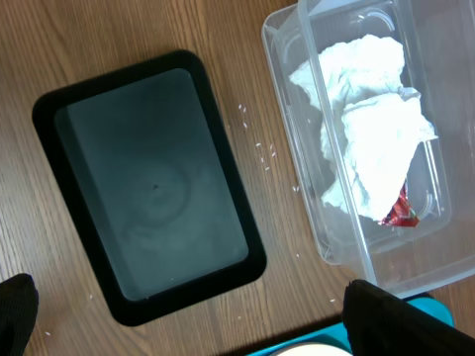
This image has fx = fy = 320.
### Aligning with the teal tray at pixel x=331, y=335. Lateral correction? Vertical correction?
A. right by 187 millimeters / down by 306 millimeters
B. left by 187 millimeters / down by 306 millimeters
C. left by 187 millimeters / up by 306 millimeters
D. right by 187 millimeters / up by 306 millimeters
A

### Please estimate how far the teal tray lies ahead of the gripper tips along its pointing axis.
A. 469 millimeters
B. 2094 millimeters
C. 222 millimeters
D. 991 millimeters
C

